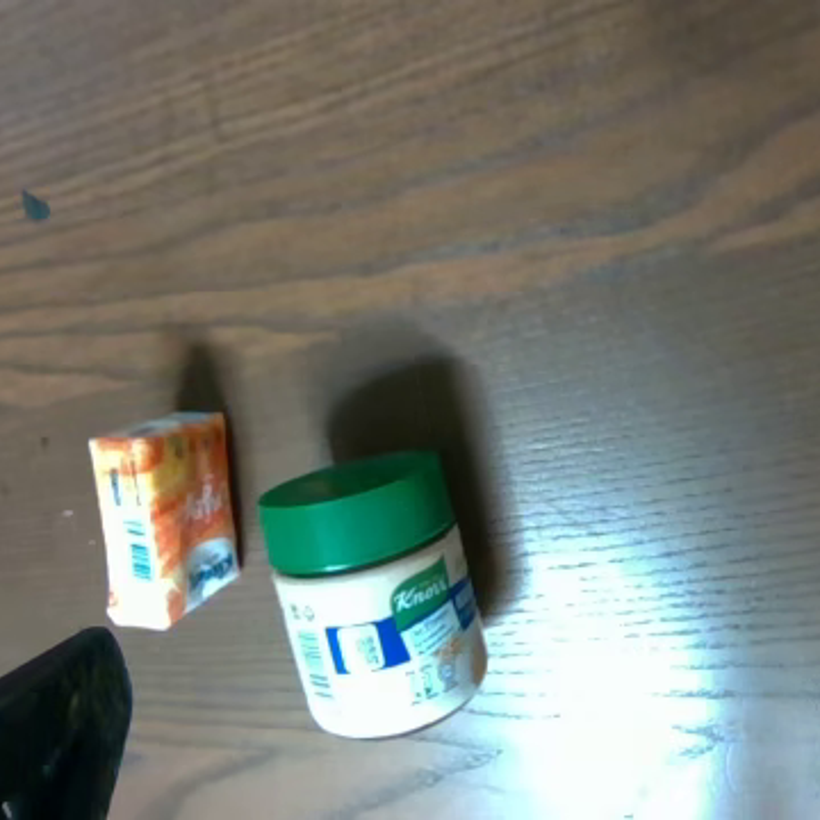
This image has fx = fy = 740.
[request] what sideways move puts the gripper in line with the orange packet at (160, 463)? (Unit: cm) Use signs: + is left.
[reply] 12.0
[request] The jar at (358, 522) — how far ahead of the fingertips along the approach axis? (Unit: cm)
[reply] 12.3
[request] After a 10 cm push forward along its pointing axis, is the end effector still shy of the orange packet at (160, 463)? Yes or no?
[reply] yes
[request] Relative to where the hand is now, is the jar at (358, 522) left or right?
[reply] left
